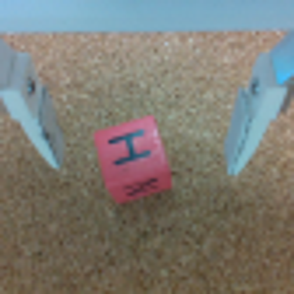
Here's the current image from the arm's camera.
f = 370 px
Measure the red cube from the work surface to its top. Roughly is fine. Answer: ~5 cm
